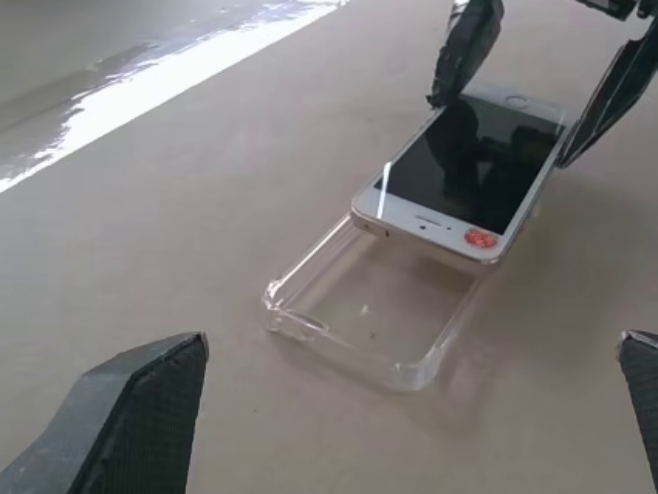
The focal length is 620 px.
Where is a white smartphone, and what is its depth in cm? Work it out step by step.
Location: (459, 191)
Edge pixels: (408, 144), (534, 203)
Size in pixels = sqrt((534 - 408)**2 + (203 - 144)**2) = 139 px
Physical size ~ 5.4 cm
Depth = focal length * physical size / size in pixels = 620 * 5.4 / 139 = 24.1 cm
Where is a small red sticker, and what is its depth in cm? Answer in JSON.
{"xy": [476, 237], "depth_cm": 20.6}
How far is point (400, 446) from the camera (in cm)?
16.6
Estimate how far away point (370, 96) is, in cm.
30.1
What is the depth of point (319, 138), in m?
0.271
